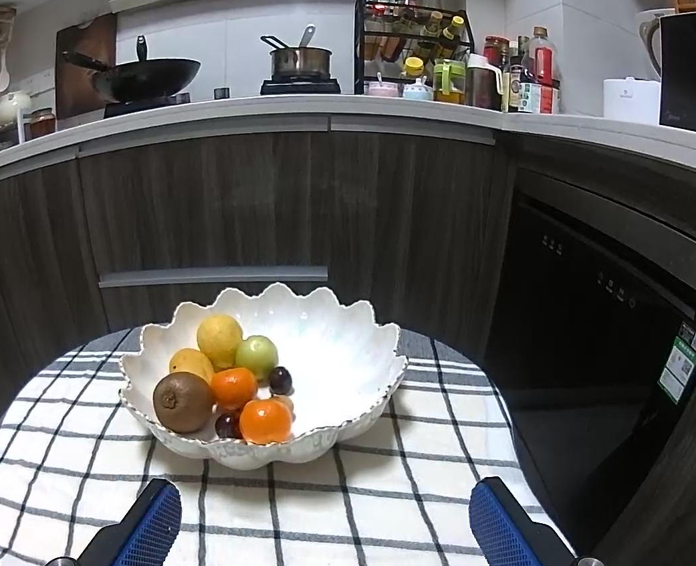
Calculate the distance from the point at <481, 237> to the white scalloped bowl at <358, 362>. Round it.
Roughly 0.60 meters

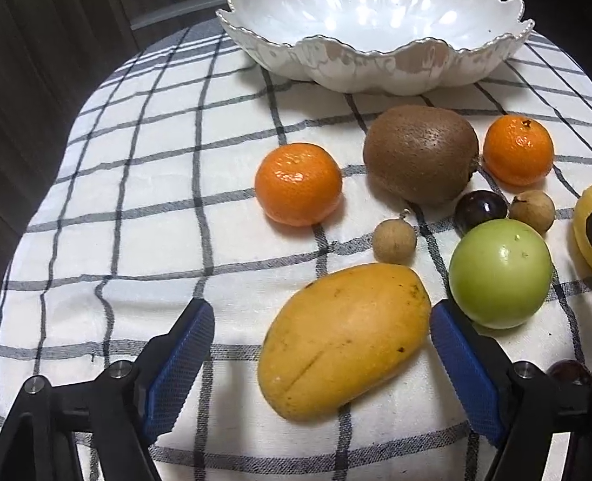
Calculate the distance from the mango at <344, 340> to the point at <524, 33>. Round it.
Roughly 0.25 meters

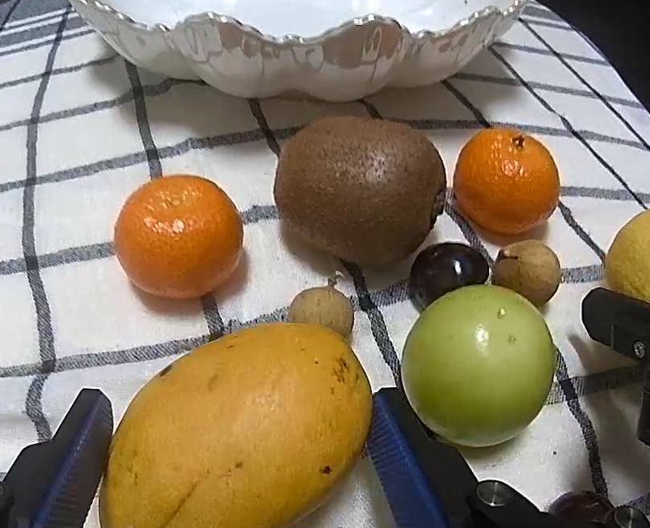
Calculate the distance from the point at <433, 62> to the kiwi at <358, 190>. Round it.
Roughly 0.10 meters

